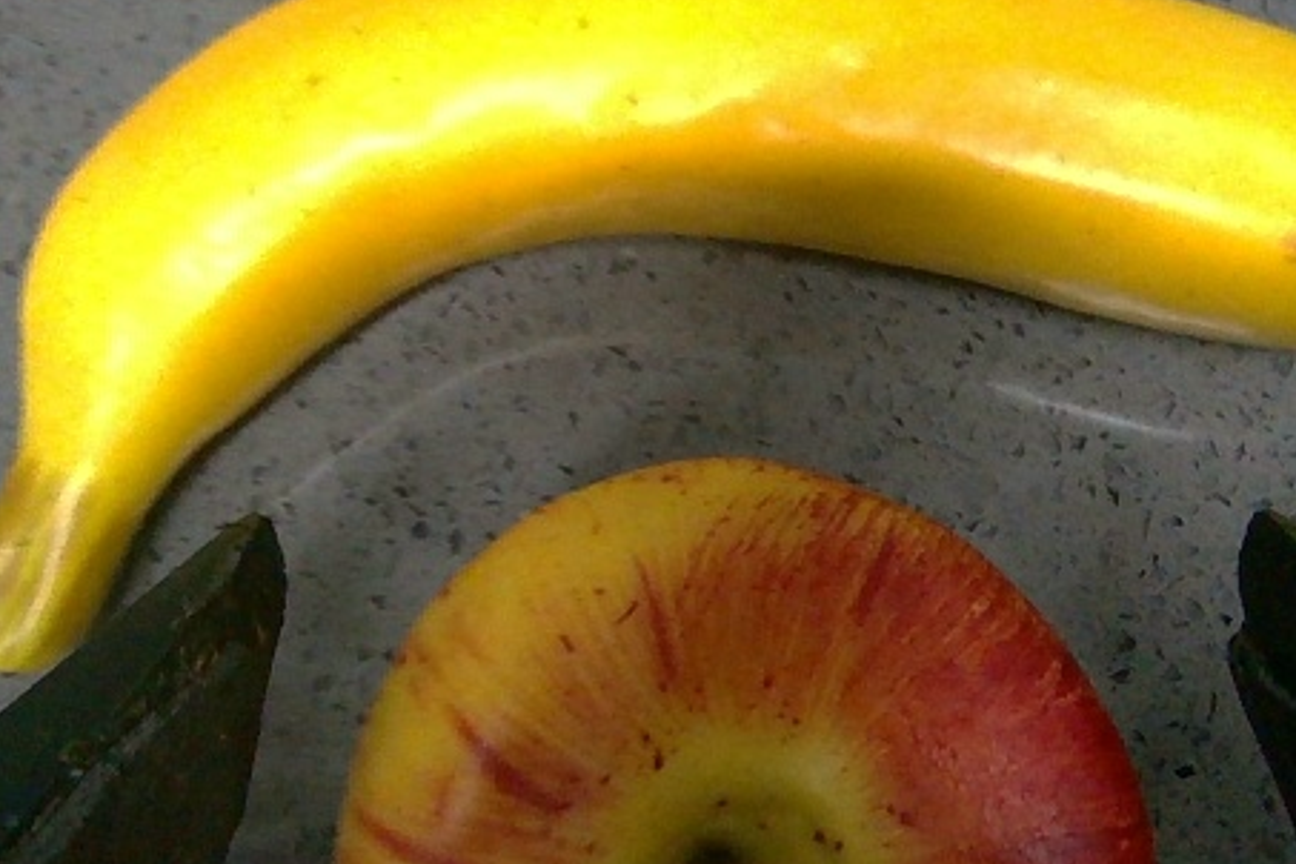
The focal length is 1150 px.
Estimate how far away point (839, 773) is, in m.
0.08
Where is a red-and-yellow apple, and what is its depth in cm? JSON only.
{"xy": [753, 750], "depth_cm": 7.9}
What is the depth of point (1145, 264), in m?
0.13
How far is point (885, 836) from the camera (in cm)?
7.7
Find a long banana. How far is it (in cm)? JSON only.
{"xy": [725, 150], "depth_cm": 13.6}
